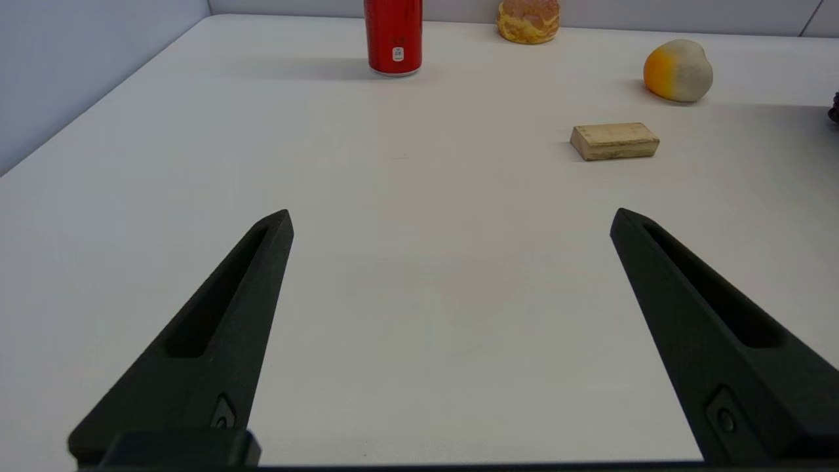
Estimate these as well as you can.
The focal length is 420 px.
Would you be wrong to say the small tan block seen at (x=621, y=139) is in neither the centre nor the left of the picture?
a: no
b: yes
-> a: no
After spinning the image a full circle, would the small tan block seen at (x=621, y=139) lie left or right of centre?
a: left
b: right
-> b: right
